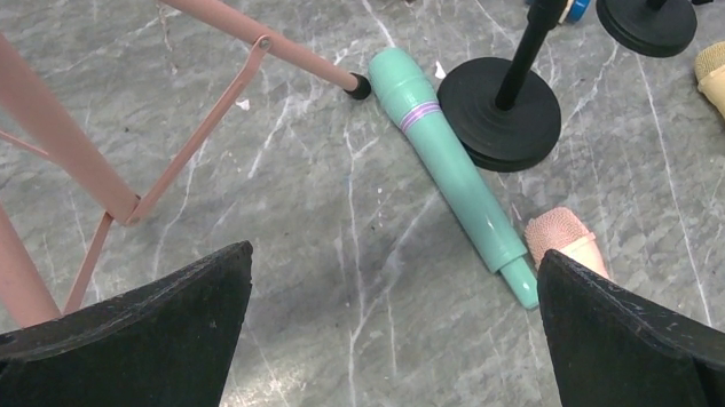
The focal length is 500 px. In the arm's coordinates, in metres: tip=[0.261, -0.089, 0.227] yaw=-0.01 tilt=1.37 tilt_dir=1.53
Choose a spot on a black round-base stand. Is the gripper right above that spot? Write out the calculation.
Black round-base stand: at (510, 136)
Going straight down, the gripper lands at: (355, 368)
Error right in the picture ~ 0.118 m
Error up in the picture ~ 0.190 m
Picture right, in the arm's axes = (cos(yaw), sin(yaw)) = (cos(-0.01), sin(-0.01)) = (1.000, -0.010)
Picture up, in the arm's axes = (-sin(yaw), cos(yaw)) = (0.010, 1.000)
Move = error right * picture right + error up * picture up = 0.118 * (1.000, -0.010) + 0.190 * (0.010, 1.000) = (0.120, 0.189) m
Goal = tip + move = (0.261, -0.089) + (0.120, 0.189) = (0.381, 0.100) m
Length of the move = sqrt(0.120**2 + 0.189**2) = 0.224 m
Lined up (within 0.02 m)? 0.224 >= 0.02, so no
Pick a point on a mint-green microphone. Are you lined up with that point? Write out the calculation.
Mint-green microphone: at (399, 81)
Going straight down, the gripper lands at: (355, 368)
Error right in the picture ~ 0.019 m
Error up in the picture ~ 0.216 m
Picture right, in the arm's axes = (cos(yaw), sin(yaw)) = (cos(-0.01), sin(-0.01)) = (1.000, -0.010)
Picture up, in the arm's axes = (-sin(yaw), cos(yaw)) = (0.010, 1.000)
Move = error right * picture right + error up * picture up = 0.019 * (1.000, -0.010) + 0.216 * (0.010, 1.000) = (0.021, 0.216) m
Goal = tip + move = (0.261, -0.089) + (0.021, 0.216) = (0.282, 0.127) m
Length of the move = sqrt(0.021**2 + 0.216**2) = 0.217 m
Lined up (within 0.02 m)? 0.217 >= 0.02, so no
